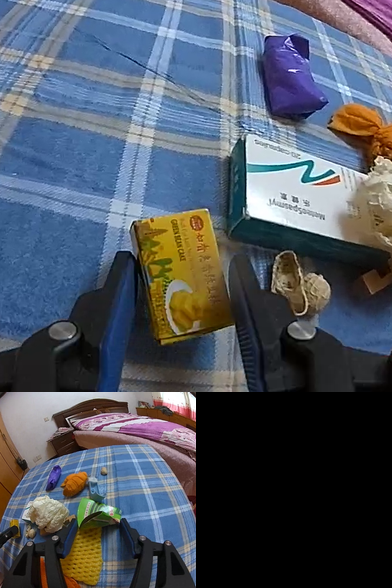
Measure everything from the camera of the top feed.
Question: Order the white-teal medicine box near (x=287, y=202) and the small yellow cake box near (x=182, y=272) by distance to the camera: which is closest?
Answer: the small yellow cake box

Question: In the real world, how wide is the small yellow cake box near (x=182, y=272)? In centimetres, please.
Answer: about 2.5 centimetres

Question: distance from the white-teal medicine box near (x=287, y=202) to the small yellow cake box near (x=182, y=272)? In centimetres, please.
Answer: about 6.4 centimetres

